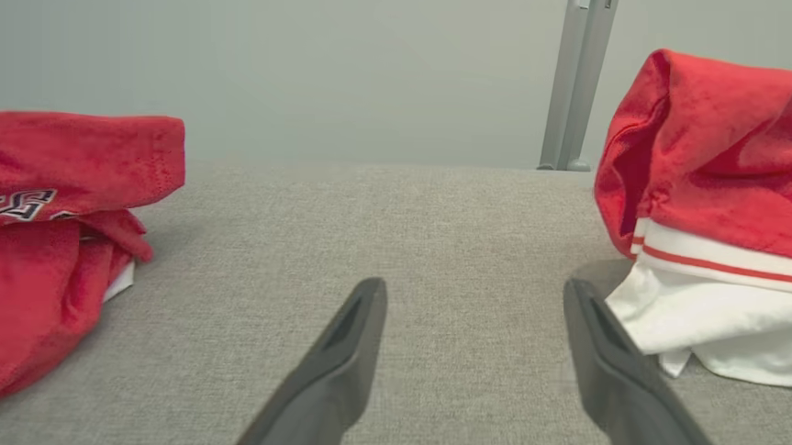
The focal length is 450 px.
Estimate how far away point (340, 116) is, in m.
0.622
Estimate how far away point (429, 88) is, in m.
0.619
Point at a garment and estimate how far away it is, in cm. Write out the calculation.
Pixel: (9, 239)
Edge pixels: (28, 113), (28, 383)
Size in pixels = 383 - 113 = 270 px
Real size ≈ 11.4 cm
Distance from the camera = focal length * real size / size in pixels = 450 * 11.4 / 270 = 19.0 cm
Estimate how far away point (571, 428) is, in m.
0.187
